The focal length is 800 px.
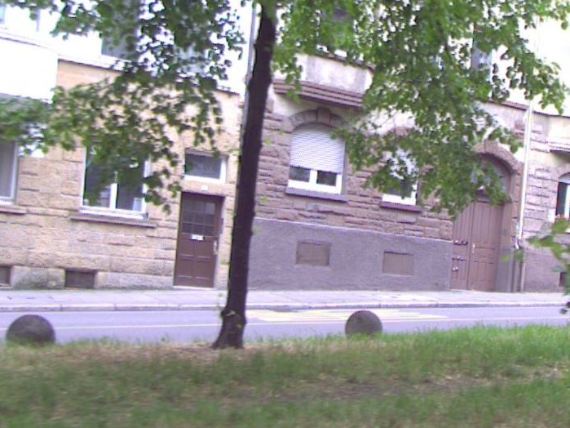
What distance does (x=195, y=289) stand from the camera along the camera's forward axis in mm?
17385

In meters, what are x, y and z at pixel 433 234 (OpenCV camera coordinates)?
(4.09, 0.56, 21.76)

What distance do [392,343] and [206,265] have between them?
11.4 metres

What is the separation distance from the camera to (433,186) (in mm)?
8572

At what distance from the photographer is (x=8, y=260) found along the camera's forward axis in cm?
1715

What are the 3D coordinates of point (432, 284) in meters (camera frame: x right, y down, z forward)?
(3.99, 1.82, 21.27)

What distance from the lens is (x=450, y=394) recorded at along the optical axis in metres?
5.80

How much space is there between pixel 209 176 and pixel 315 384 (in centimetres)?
1288

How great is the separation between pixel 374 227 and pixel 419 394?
15.3m

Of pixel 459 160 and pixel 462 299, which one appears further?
pixel 462 299

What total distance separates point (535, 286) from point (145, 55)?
57.4 ft

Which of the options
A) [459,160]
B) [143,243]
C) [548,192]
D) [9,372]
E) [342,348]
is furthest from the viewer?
[548,192]

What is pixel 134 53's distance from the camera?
7.56m

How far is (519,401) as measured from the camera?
5580 mm

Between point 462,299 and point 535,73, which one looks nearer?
point 535,73

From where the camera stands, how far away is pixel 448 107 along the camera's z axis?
6.96 meters

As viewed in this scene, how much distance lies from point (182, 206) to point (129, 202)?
47.0 inches

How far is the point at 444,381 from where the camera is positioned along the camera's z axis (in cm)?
639

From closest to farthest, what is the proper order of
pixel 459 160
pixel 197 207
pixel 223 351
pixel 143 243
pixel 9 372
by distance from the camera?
pixel 9 372, pixel 223 351, pixel 459 160, pixel 143 243, pixel 197 207

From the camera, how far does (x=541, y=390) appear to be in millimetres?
5759

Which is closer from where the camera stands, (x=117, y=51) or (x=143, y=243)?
(x=117, y=51)

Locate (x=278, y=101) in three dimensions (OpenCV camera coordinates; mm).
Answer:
(-129, -2595, 19776)

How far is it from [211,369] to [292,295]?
10.8 metres
